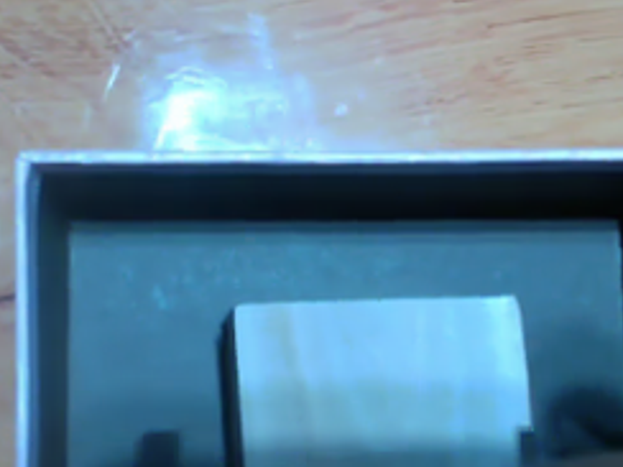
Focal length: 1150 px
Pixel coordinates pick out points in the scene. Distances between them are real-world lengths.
- So how far is pixel (307, 131) from pixel (159, 8)?
- 2.0 inches.
- Pixel (550, 14) is how far from pixel (560, 429)?
- 4.3 inches.
- I want to know how far pixel (134, 144) is from the camera.
- 11.9 inches.
- how far away is pixel (550, 14) from the camera in this shot
- 12.4 inches.
- Tell me how far it is between pixel (412, 345) and pixel (279, 136).
- 3.5 inches.
